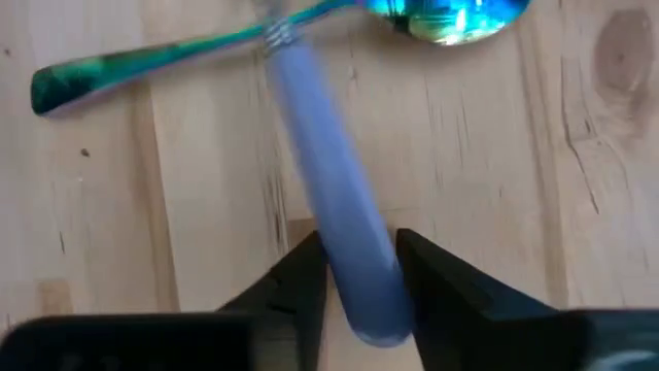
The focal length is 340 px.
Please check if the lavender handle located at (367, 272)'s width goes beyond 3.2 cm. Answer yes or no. No
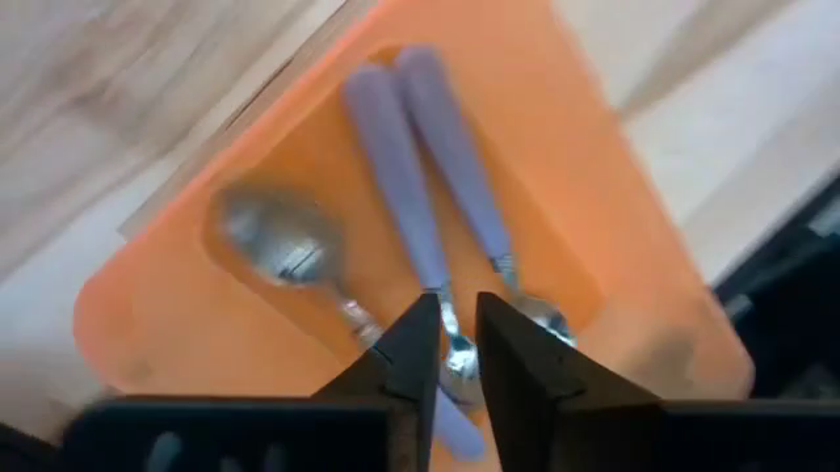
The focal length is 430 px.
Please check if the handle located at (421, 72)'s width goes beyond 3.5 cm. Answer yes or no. No
